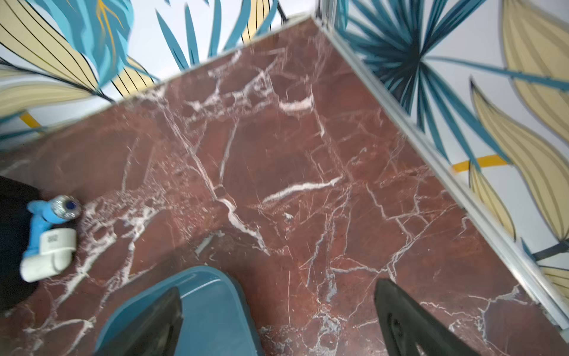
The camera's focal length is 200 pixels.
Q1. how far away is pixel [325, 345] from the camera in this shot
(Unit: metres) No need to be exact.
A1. About 0.24 metres from the camera.

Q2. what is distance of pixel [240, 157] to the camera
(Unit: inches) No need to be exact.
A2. I'd say 14 inches.

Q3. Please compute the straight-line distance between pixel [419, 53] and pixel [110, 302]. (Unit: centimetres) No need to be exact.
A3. My estimate is 59 centimetres.

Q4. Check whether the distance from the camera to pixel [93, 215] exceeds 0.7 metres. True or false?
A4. false

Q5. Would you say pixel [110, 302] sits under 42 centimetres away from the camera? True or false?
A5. true

